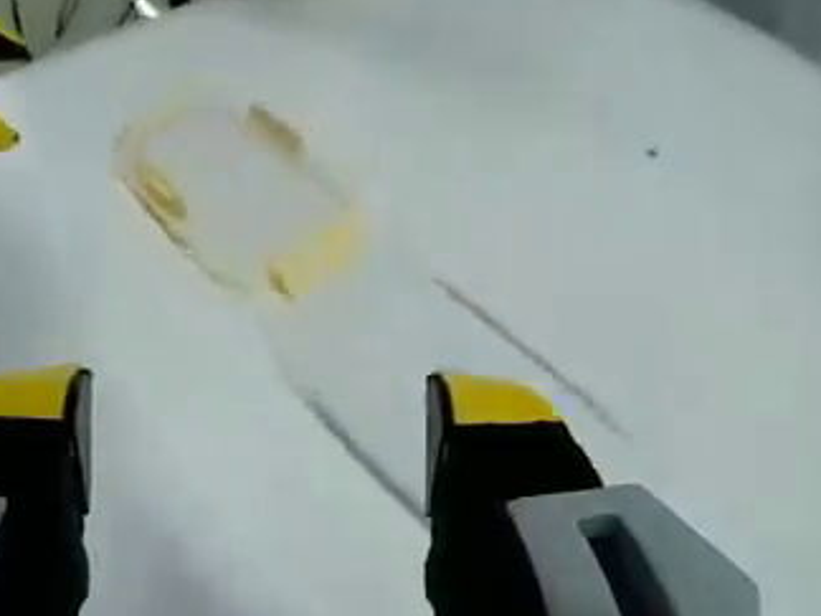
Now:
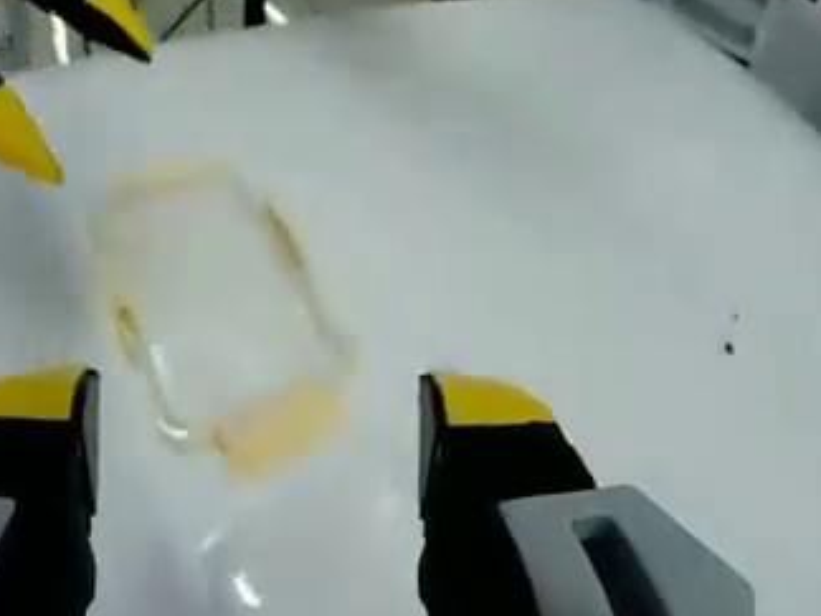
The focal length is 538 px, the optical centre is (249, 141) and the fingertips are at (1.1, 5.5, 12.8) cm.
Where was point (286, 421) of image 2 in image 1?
[320, 251]
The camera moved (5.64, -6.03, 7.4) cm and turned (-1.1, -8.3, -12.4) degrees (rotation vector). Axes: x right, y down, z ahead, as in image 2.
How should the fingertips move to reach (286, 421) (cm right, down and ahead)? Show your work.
Same point in image 1: (320, 251)
Lens distortion: too large to triangulate
Depth by eye ≈ 23.5 cm
Right of the camera ≈ 1.8 cm
Down from the camera ≈ 13.5 cm
Offset = (right, down, depth) - fingertips = (1.8, 13.5, 23.5) - (1.1, 5.5, 12.8) = (0.7, 8.0, 10.7) cm
Would closing now pinch that exact spot? no
